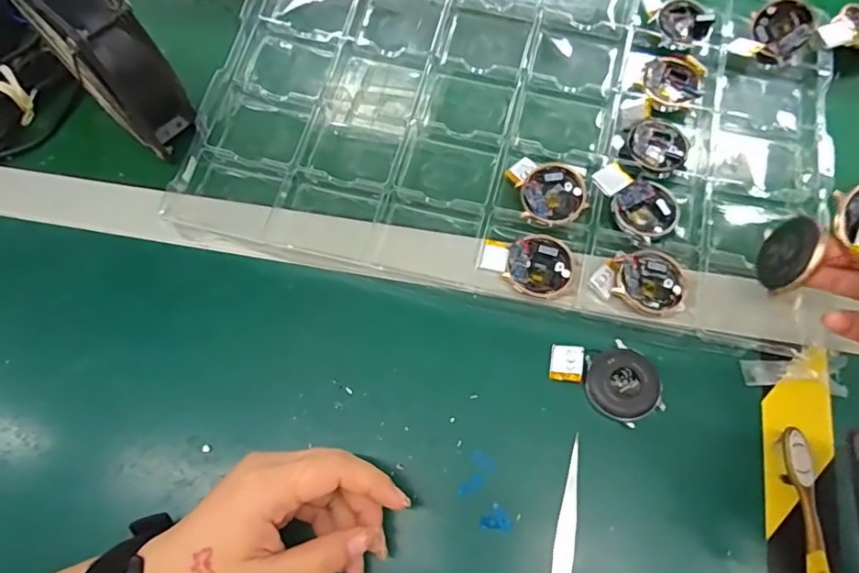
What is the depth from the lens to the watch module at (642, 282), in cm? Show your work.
Edge pixels: (592, 273), (684, 308)
True size across the line of sight ≈ 6.3 cm
Apparent size = √((684 − 592)² + (308 − 273)²) = 98 px
Focal length ≈ 540 px
Distance = focal length × true size / apparent size = 540 × 6.3 / 98 = 34.7 cm
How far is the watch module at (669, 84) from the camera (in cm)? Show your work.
Edge pixels: (640, 83), (702, 83)
True size across the line of sight ≈ 4.7 cm
Apparent size = 702 − 640 = 62 px
Distance = focal length × true size / apparent size = 540 × 4.7 / 62 = 40.9 cm
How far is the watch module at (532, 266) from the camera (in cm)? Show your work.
Edge pixels: (479, 253), (576, 274)
True size across the line of sight ≈ 6.6 cm
Apparent size = √((576 − 479)² + (274 − 253)²) = 99 px
Distance = focal length × true size / apparent size = 540 × 6.6 / 99 = 36.0 cm
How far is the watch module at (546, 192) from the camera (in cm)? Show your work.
Edge pixels: (505, 176), (584, 176)
True size across the line of sight ≈ 5.6 cm
Apparent size = 584 − 505 = 79 px
Distance = focal length × true size / apparent size = 540 × 5.6 / 79 = 38.3 cm
